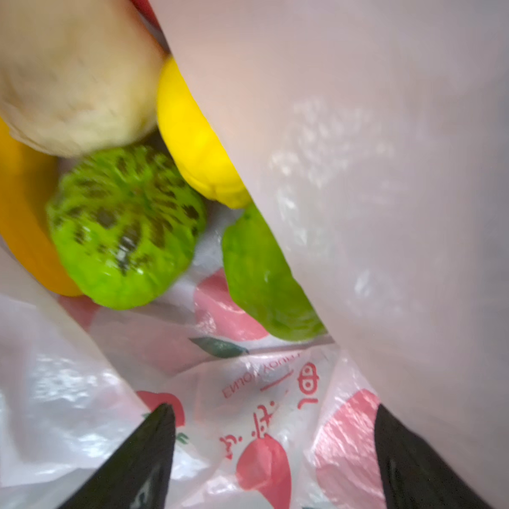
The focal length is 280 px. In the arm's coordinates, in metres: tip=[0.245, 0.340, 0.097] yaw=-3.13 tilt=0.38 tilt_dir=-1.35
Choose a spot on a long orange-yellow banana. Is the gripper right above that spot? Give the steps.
Long orange-yellow banana: at (14, 198)
Spot straight below the gripper: (284, 335)
Error right in the image ≈ -0.146 m
Error up in the image ≈ 0.074 m
Image right, in the arm's axes = (cos(yaw), sin(yaw)) = (cos(-3.13), sin(-3.13)) = (-1.000, -0.012)
Image up, in the arm's axes = (-sin(yaw), cos(yaw)) = (0.012, -1.000)
Move = error right * image right + error up * image up = -0.146 * (-1.000, -0.012) + 0.074 * (0.012, -1.000) = (0.147, -0.072) m
Goal = tip + move = (0.245, 0.340) + (0.147, -0.072) = (0.392, 0.268) m
Distance to move = sqrt(0.147^2 + (-0.072)^2) = 0.164 m
Lined up (within 0.02 m)? 0.164 >= 0.02, so no
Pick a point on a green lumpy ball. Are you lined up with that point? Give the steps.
Green lumpy ball: at (127, 225)
Spot straight below the gripper: (284, 335)
Error right in the image ≈ -0.064 m
Error up in the image ≈ 0.060 m
Image right, in the arm's axes = (cos(yaw), sin(yaw)) = (cos(-3.13), sin(-3.13)) = (-1.000, -0.012)
Image up, in the arm's axes = (-sin(yaw), cos(yaw)) = (0.012, -1.000)
Move = error right * image right + error up * image up = -0.064 * (-1.000, -0.012) + 0.060 * (0.012, -1.000) = (0.065, -0.059) m
Goal = tip + move = (0.245, 0.340) + (0.065, -0.059) = (0.310, 0.281) m
Distance to move = sqrt(0.065^2 + (-0.059)^2) = 0.088 m
Lined up (within 0.02 m)? 0.088 >= 0.02, so no
